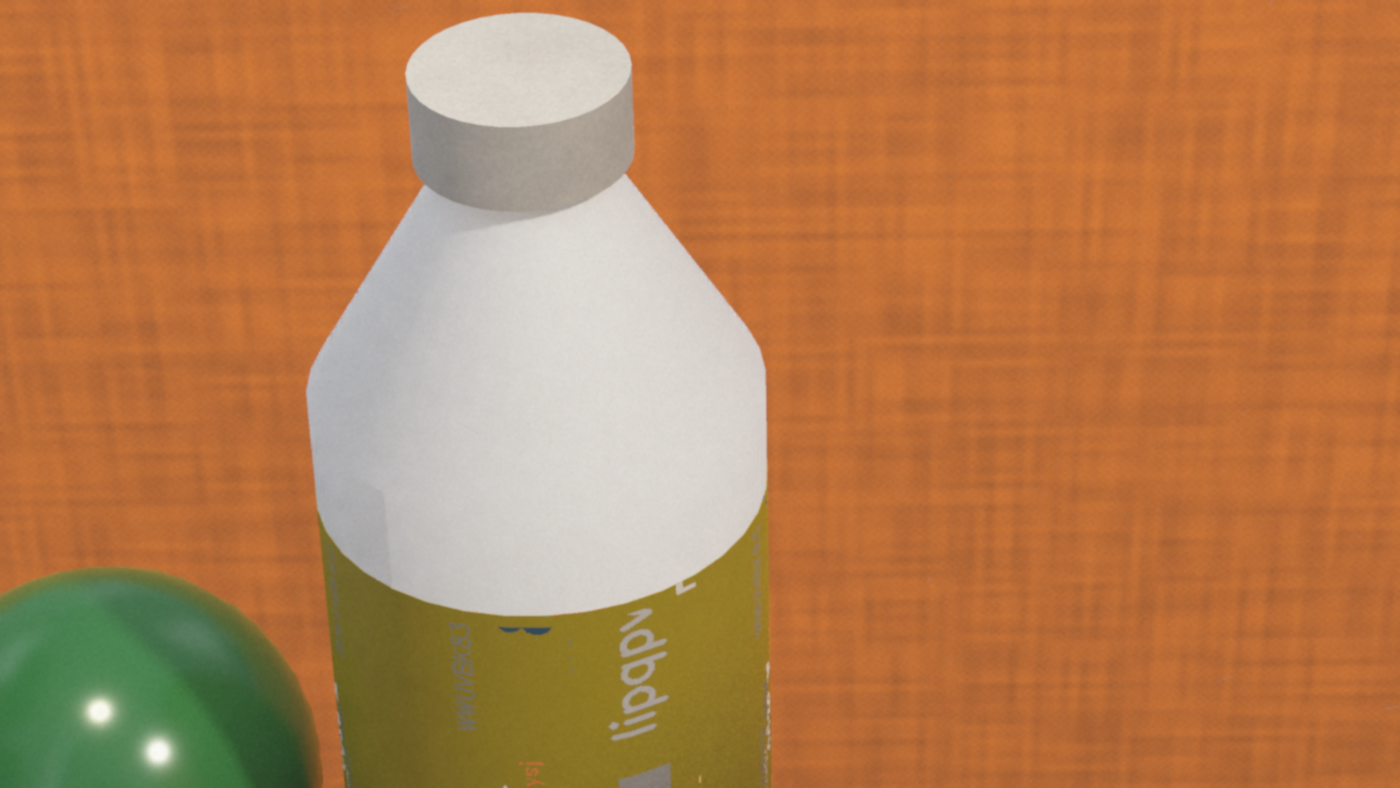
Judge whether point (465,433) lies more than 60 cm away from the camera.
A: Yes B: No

B

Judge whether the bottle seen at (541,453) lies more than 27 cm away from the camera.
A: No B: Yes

B

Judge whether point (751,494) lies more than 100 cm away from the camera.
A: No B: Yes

A

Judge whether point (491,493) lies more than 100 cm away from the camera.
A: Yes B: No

B

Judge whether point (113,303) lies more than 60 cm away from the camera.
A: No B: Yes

B

